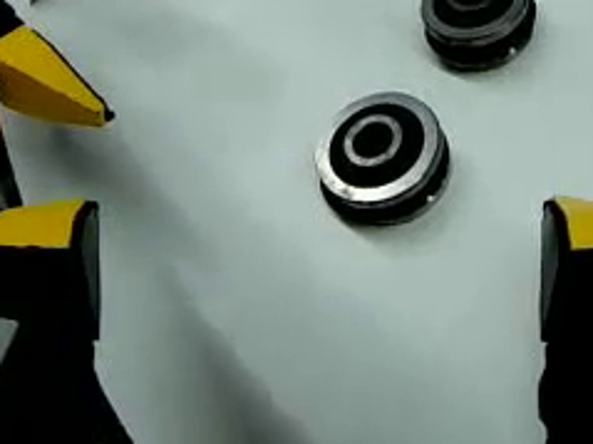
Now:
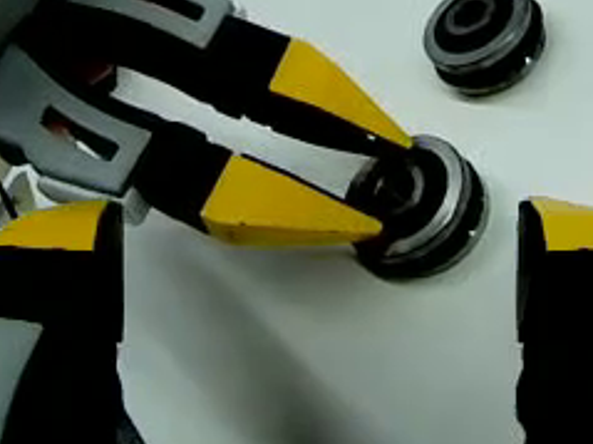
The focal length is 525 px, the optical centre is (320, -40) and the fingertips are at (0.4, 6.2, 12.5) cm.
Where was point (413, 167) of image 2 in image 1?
[393, 123]
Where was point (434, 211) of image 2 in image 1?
[407, 168]
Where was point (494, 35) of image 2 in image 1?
[491, 20]
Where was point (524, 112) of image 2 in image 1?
[507, 94]
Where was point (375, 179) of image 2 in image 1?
[353, 127]
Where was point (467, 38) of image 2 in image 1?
[465, 15]
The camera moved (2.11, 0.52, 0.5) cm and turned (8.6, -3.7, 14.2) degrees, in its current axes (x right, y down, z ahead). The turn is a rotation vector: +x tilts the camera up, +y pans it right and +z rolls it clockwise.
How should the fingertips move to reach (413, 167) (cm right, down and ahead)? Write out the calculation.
Match in image 1: (393, 123)
Lens distortion: significant, but it mostly cancels in the depth
Without the rotation = (393, 123) rotated by (-8.6, 3.7, -14.2) degrees = (484, 187)
Shift in x = 484 - 413 = 71 px
Pixels from centre = 484 - 320 = 164 px
Depth = (focal length * move right - pixels from centre * move ahead) / shift = (525 * 2.11 - 164 * 0.5) / 71 = (1107.75 - 82) / 71 = 1025.75 / 71 = 14.4 cm
Right of the camera ~ 2.7 cm
Down from the camera ~ 6.1 cm
From the fingertips = (right, down, depth) - fingertips = (2.7, 6.1, 14.4) - (0.4, 6.2, 12.5) = (2.3, -0.1, 1.9) cm
Would closing now pinch that exact spot? no
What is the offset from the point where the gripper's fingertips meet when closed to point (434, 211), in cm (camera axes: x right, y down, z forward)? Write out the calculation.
Match in image 1: (407, 168)
Lens distortion: significant, but it mostly cancels in the depth
Without the rotation = (407, 168) rotated by (-8.6, 3.7, -14.2) degrees = (513, 234)
Shift in x = 513 - 434 = 79 px
Pixels from centre = 513 - 320 = 193 px
Depth = (focal length * move right - pixels from centre * move ahead) / shift = (525 * 2.11 - 193 * 0.5) / 79 = (1107.75 - 96.5) / 79 = 1011.25 / 79 = 12.8 cm
Right of the camera ~ 3.1 cm
Down from the camera ~ 6.8 cm
From the fingertips = (right, down, depth) - fingertips = (3.1, 6.8, 12.8) - (0.4, 6.2, 12.5) = (2.7, 0.6, 0.3) cm
Would closing now pinch that exact spot? maybe
